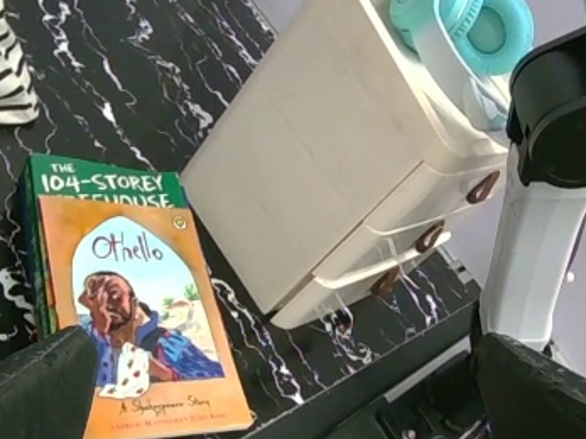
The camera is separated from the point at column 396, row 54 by 510 millimeters.
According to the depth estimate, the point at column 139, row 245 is 523 millimeters from the camera.
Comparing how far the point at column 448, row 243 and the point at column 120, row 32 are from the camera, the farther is the point at column 448, row 243.
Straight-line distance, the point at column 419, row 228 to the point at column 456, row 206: 47 millimeters.
